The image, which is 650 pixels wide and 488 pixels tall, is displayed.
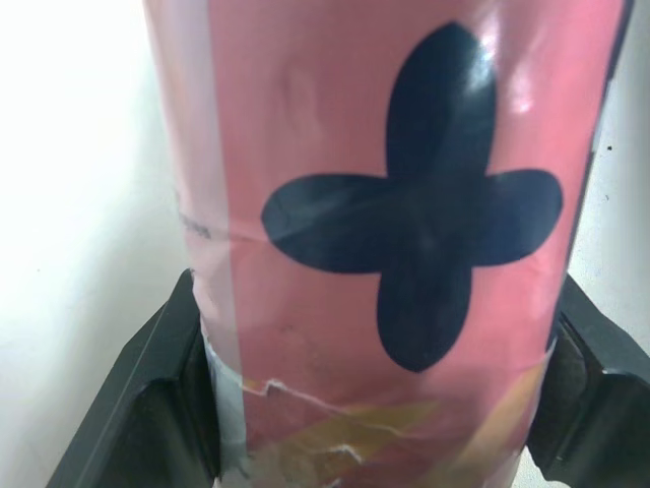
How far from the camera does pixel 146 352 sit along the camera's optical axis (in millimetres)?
61

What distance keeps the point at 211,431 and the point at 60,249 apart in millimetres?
119

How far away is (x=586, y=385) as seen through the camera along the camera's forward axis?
60 mm

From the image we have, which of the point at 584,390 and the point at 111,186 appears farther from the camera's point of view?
the point at 111,186

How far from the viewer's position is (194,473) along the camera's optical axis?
64 millimetres

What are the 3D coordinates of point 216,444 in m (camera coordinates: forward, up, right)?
(0.067, -0.034, -0.018)

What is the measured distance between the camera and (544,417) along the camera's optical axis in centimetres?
6.6

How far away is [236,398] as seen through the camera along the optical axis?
0.194ft

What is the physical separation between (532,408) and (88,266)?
0.472 feet

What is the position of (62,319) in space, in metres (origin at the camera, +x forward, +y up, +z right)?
(0.133, -0.025, -0.089)

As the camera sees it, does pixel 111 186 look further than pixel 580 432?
Yes

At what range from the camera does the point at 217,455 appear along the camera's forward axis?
6.7cm

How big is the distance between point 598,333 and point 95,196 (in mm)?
169

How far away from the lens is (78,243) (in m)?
0.148

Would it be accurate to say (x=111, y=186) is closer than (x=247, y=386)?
No

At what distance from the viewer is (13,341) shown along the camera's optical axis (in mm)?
131

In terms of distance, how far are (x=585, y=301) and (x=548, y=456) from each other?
0.089 ft

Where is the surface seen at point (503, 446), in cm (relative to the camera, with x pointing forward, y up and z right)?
(6.0, -3.1, 2.7)

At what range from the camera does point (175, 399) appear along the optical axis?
58 millimetres

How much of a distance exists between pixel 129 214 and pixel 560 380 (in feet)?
0.484

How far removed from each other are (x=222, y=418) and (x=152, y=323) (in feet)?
0.064
